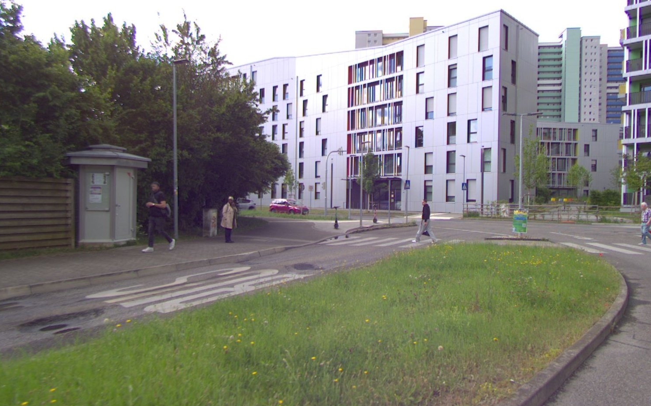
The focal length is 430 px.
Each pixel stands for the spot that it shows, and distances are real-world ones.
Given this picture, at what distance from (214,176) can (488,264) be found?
13.7m

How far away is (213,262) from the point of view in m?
10.7

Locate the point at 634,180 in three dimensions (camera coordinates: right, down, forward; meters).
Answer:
(24.68, -1.74, 34.51)

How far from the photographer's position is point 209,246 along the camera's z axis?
41.3 ft

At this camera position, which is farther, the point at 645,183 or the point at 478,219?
the point at 645,183

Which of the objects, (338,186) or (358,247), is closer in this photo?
(358,247)

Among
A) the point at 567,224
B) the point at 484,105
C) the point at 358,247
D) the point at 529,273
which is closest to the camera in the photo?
the point at 529,273

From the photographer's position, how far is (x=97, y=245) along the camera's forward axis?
11620 mm

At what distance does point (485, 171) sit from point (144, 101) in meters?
33.7

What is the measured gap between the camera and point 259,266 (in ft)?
33.1

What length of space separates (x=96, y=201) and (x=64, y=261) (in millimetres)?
2884

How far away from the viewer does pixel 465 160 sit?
42199mm

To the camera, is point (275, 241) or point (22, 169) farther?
point (275, 241)

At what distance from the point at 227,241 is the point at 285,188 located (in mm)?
38300

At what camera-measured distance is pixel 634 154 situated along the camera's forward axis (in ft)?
124

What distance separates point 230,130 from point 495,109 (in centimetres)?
2971

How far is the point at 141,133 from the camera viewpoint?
15017 millimetres

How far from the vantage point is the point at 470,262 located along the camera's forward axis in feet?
28.1

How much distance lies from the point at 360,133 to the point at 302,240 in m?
37.2

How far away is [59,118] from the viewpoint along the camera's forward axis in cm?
1114

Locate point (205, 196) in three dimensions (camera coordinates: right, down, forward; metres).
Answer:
(-6.33, -0.33, 22.82)

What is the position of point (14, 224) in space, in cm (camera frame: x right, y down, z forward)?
(-740, 48, 1031)

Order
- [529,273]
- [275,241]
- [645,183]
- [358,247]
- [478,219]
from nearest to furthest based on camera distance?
[529,273]
[358,247]
[275,241]
[478,219]
[645,183]
